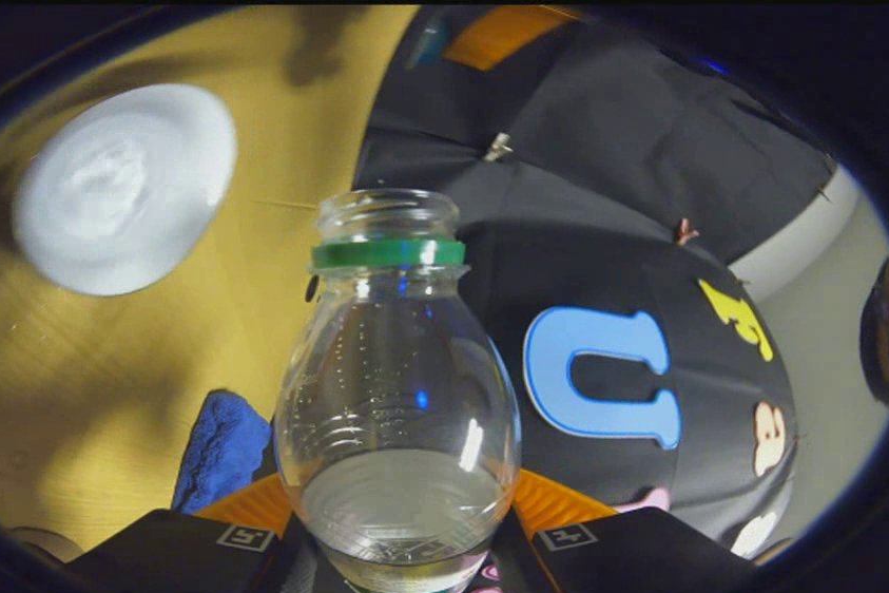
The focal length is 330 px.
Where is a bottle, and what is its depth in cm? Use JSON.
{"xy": [398, 413], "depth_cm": 7.1}
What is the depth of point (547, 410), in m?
0.436
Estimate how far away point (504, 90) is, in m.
0.427
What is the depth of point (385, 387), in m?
0.072
